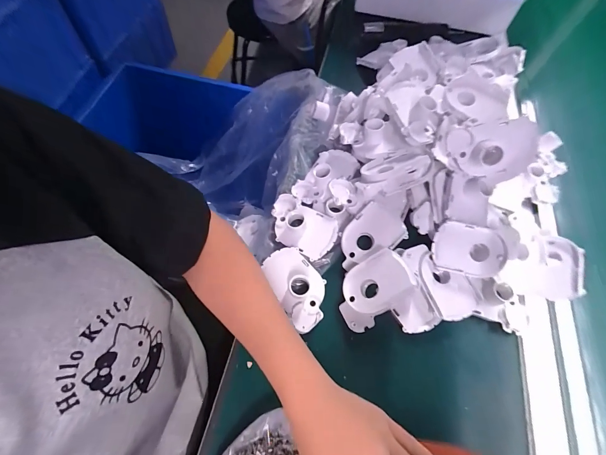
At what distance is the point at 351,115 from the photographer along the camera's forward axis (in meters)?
0.46

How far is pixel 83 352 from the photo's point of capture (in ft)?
0.70

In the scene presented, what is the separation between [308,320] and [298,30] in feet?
3.42

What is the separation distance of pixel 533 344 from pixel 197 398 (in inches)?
17.75

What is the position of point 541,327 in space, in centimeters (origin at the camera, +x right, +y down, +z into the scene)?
(30.9, 12.9, 38.8)

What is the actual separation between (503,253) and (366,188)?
7.51 inches

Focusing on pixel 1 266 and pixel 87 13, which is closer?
pixel 1 266

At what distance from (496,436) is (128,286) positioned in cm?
42.0

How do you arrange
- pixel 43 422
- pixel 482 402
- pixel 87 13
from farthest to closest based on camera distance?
pixel 87 13 → pixel 482 402 → pixel 43 422

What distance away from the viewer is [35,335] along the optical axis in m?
0.19

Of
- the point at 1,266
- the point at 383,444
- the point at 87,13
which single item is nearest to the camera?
the point at 1,266

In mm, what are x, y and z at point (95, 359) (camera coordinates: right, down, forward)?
(-152, 97, 219)

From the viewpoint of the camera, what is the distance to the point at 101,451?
237 mm

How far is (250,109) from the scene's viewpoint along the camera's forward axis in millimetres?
759

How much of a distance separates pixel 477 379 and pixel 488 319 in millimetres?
74

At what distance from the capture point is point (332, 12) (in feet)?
2.59

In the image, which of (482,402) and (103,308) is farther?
(482,402)

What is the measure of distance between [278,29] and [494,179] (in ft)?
3.12

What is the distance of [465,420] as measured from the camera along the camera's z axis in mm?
348

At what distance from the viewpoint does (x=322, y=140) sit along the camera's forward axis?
49.7 centimetres

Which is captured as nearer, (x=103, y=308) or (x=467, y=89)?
(x=103, y=308)

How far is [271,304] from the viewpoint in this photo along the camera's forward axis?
31.6 centimetres

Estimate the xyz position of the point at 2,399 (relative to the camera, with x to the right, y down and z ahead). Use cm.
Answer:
(-17.9, 10.3, 17.9)
